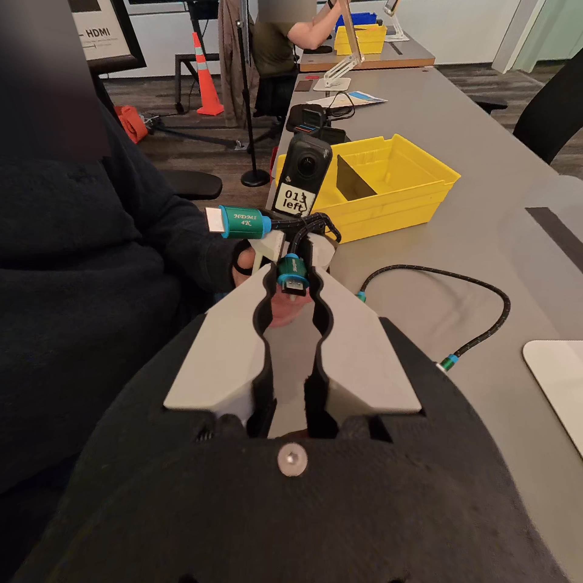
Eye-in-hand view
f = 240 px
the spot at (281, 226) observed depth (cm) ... 18
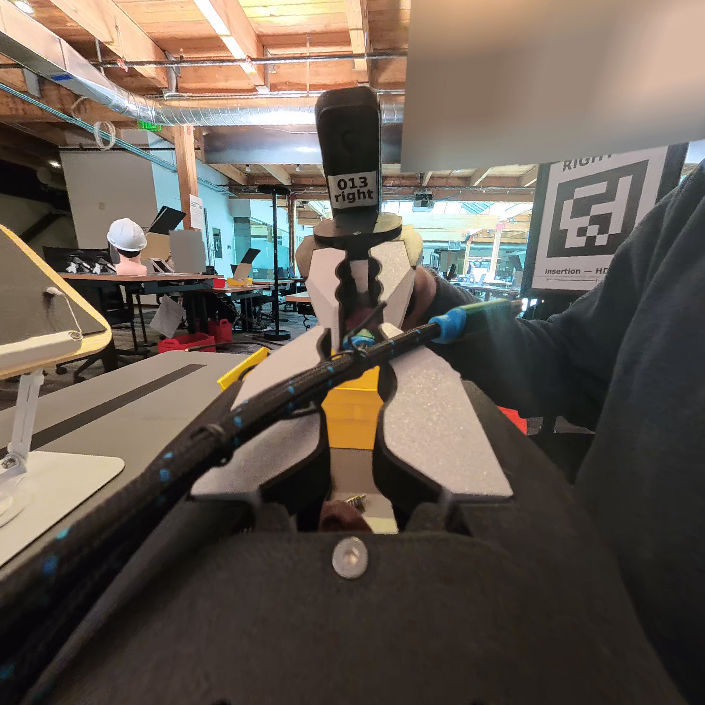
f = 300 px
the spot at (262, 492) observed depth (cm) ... 6
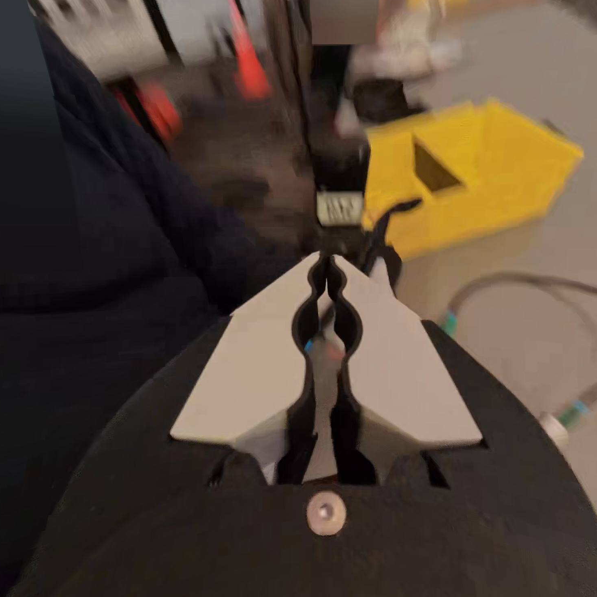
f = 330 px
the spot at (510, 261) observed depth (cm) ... 43
